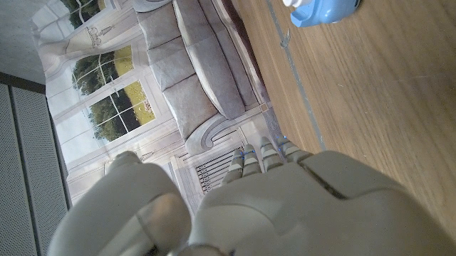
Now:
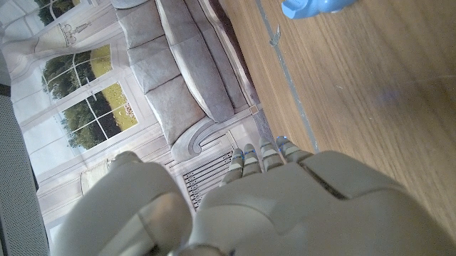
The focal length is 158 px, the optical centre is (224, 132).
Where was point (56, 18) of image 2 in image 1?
[84, 21]
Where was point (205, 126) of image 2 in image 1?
[217, 123]
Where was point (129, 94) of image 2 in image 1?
[148, 92]
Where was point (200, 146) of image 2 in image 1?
[212, 141]
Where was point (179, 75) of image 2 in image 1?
[194, 74]
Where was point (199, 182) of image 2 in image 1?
[211, 174]
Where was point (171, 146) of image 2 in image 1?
[185, 140]
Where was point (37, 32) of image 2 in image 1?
[68, 35]
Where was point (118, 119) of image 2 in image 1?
[138, 115]
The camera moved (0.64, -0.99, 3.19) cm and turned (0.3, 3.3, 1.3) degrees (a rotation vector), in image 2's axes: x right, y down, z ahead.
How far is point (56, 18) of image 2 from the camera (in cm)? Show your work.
Same point in image 1: (84, 21)
Lens distortion: small, but non-square pixels can throw off triangulation
Depth by eye ~ 65.9 cm
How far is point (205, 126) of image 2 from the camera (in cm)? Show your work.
Same point in image 1: (217, 123)
Lens distortion: small
Without the rotation = (217, 123) rotated by (-0.3, -3.3, -1.3) degrees = (208, 124)
Disparity in x = 208 - 205 = 3 px, too small to triangulate
Depth by eye ~ 56.0 cm
